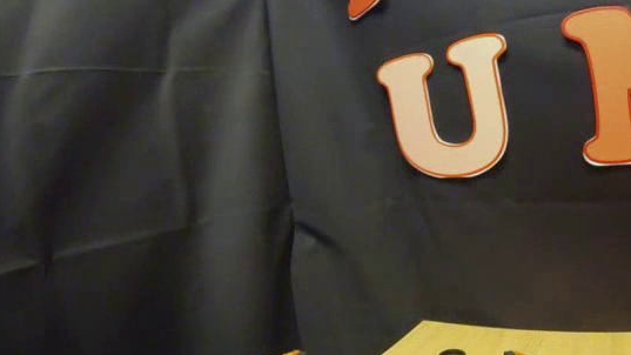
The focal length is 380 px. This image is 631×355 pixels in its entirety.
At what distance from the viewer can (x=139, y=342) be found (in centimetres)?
66.8

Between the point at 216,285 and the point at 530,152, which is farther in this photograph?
the point at 216,285

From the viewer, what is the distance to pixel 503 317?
27.56 inches

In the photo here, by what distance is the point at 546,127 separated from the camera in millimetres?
580

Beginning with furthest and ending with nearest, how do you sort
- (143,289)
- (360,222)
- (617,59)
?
(360,222) > (143,289) > (617,59)

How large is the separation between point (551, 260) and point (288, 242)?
63.5 centimetres

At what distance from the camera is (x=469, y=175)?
71.6 cm

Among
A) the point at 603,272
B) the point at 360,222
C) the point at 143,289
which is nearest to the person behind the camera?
the point at 603,272

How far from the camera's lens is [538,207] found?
614 mm

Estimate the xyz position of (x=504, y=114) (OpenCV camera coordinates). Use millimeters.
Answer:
(352, -141, 637)

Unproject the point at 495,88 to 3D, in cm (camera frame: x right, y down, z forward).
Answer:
(33.6, -20.0, 64.4)

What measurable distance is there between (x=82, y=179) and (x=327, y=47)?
2.314 feet

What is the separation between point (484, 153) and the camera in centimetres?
68.4

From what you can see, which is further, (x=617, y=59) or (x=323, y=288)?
(x=323, y=288)

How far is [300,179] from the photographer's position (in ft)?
3.210

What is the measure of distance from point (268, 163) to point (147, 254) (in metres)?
0.401

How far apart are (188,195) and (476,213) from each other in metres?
0.630

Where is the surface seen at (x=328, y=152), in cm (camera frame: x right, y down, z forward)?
(3.1, -7.1, 93.4)

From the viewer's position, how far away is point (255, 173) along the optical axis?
3.084ft

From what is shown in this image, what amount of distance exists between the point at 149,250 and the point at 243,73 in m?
0.568

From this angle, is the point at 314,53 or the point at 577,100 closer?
the point at 577,100

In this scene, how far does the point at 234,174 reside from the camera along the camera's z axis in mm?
906

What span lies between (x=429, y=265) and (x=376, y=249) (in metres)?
0.137
